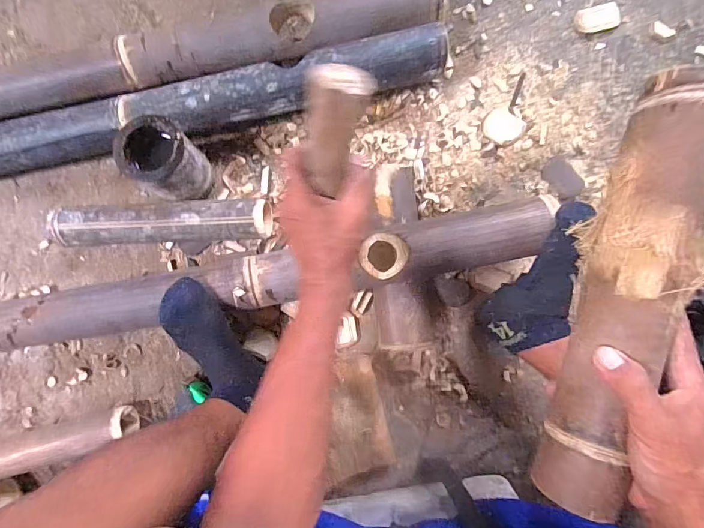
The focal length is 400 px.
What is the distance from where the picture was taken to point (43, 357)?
2.084ft

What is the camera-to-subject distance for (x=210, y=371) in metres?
0.551

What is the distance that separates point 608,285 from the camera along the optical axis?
13.11 inches

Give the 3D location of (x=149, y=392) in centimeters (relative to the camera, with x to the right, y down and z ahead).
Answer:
(-34.2, 21.7, 64.5)

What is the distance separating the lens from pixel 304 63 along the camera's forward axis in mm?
591

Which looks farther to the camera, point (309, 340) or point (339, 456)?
point (339, 456)

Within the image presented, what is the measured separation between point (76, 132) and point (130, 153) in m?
0.144

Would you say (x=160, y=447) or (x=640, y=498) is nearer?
(x=640, y=498)

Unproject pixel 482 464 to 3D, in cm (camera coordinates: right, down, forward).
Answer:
(19.4, 30.3, 62.6)

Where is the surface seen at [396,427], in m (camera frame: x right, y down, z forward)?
(0.067, 0.258, 0.642)

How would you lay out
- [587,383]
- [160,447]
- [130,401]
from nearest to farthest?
1. [587,383]
2. [160,447]
3. [130,401]

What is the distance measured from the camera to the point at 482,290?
63.6 cm

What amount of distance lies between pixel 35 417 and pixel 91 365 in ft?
0.433

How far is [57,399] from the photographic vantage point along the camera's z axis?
2.096 feet

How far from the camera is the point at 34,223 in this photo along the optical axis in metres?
0.642

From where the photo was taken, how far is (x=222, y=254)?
0.656 meters

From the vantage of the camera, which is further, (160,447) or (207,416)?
(207,416)

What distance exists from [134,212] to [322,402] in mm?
440

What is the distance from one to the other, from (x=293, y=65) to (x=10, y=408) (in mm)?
739

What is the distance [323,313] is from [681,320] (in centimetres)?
27.6

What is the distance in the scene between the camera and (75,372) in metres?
0.640

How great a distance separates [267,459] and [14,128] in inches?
25.33

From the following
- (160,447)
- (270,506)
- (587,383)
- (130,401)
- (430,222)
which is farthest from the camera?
(130,401)
